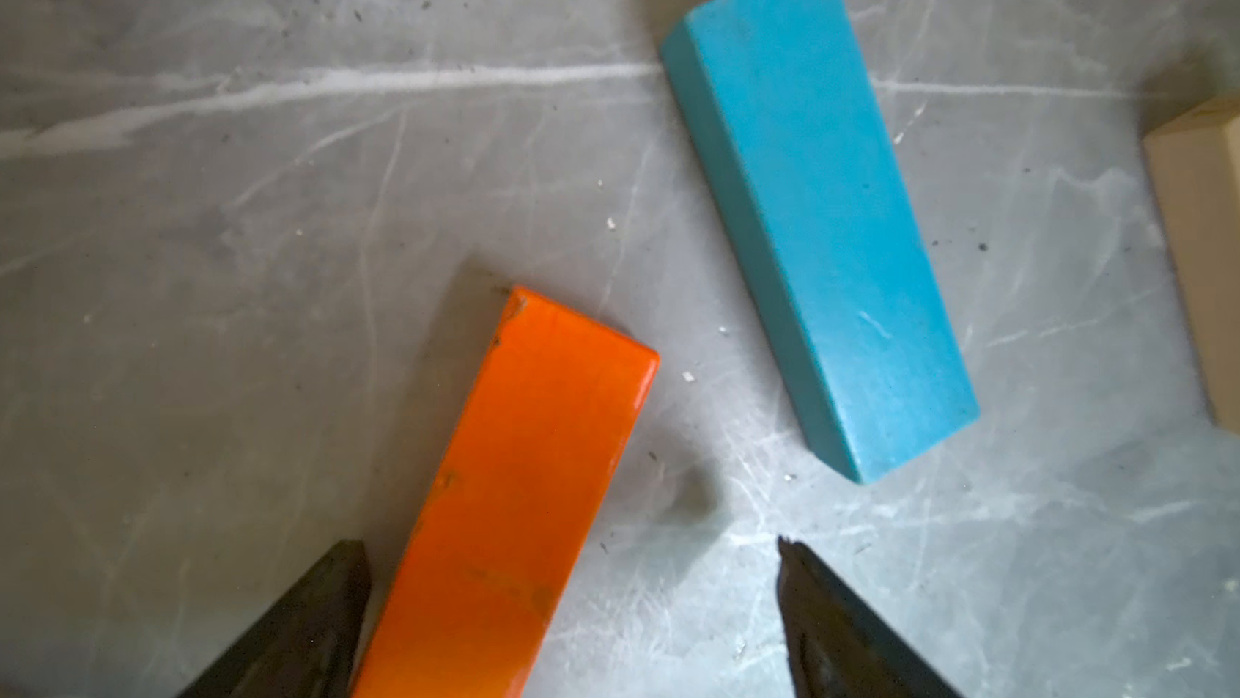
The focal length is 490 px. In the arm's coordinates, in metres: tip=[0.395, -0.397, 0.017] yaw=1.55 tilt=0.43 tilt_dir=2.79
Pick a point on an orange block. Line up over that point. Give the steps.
Orange block: pixel (511, 513)
Where the gripper would land: (563, 568)
Gap right in the picture ~ -0.010 m
Gap up in the picture ~ 0.014 m
Picture right, in the arm's axes = (cos(yaw), sin(yaw)) = (cos(1.55), sin(1.55)) = (0.021, 1.000)
Picture up, in the arm's axes = (-sin(yaw), cos(yaw)) = (-1.000, 0.021)
Move = gap right * picture right + gap up * picture up = -0.010 * (0.021, 1.000) + 0.014 * (-1.000, 0.021) = (-0.014, -0.010) m
Target = tip + move = (0.395, -0.397) + (-0.014, -0.010) = (0.381, -0.407) m
Length of the move = sqrt((-0.014)**2 + (-0.010)**2) = 0.017 m
Lined up before moving (within 0.02 m)? 0.017 < 0.02, so yes
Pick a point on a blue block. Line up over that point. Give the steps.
Blue block: pixel (816, 215)
Where the gripper would land: (563, 568)
Gap right in the picture ~ 0.046 m
Gap up in the picture ~ 0.063 m
Picture right, in the arm's axes = (cos(yaw), sin(yaw)) = (cos(1.55), sin(1.55)) = (0.021, 1.000)
Picture up, in the arm's axes = (-sin(yaw), cos(yaw)) = (-1.000, 0.021)
Move = gap right * picture right + gap up * picture up = 0.046 * (0.021, 1.000) + 0.063 * (-1.000, 0.021) = (-0.062, 0.047) m
Target = tip + move = (0.395, -0.397) + (-0.062, 0.047) = (0.333, -0.350) m
Length of the move = sqrt((-0.062)**2 + 0.047**2) = 0.078 m
Lined up before moving (within 0.02 m)? 0.078 >= 0.02, so no
